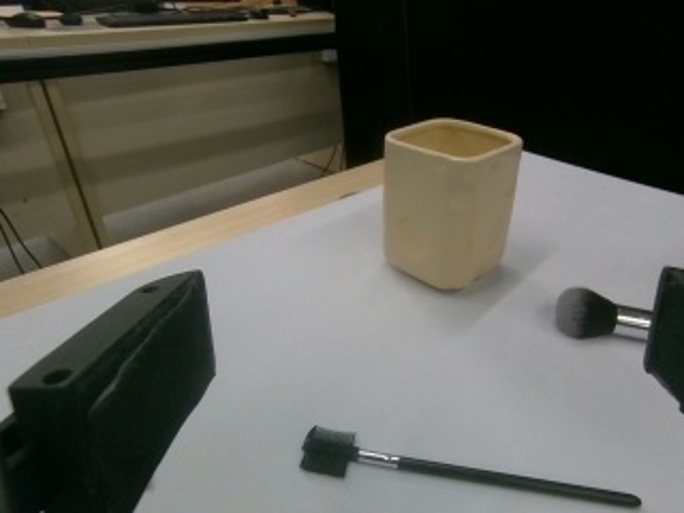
Check if the thin brush at (464, 471) is closer to camera than the cup at (452, 201). Answer yes or no.

yes

Say the depth of the point at (263, 426). (Unit: mm) Number only.

254

Please determine how far apart the point at (558, 385) and the cup at (452, 201) are. (Unit: mm) Number only.

133

Is the point at (509, 325) nearer to the camera than the point at (558, 385), or the other way round?

point at (558, 385)

How far from the camera would you say the point at (392, 54) is? (Unit: mm) Number only.

1204

How far away from the viewer does the point at (443, 169) sit? (Unit: mm) Number only.

297

